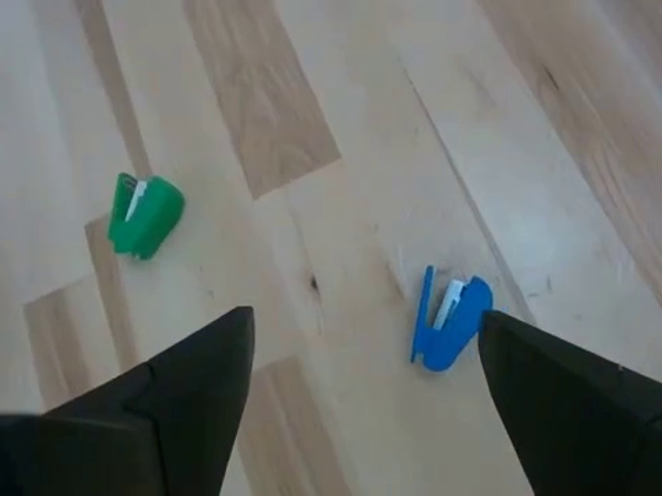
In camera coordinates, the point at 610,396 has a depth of 6.5 centimetres.
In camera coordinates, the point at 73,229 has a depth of 22.8 centimetres.
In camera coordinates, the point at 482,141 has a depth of 19.5 centimetres.
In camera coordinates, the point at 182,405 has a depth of 6.6 centimetres.
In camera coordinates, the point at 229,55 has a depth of 23.0 centimetres.
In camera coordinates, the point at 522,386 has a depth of 8.6 centimetres.
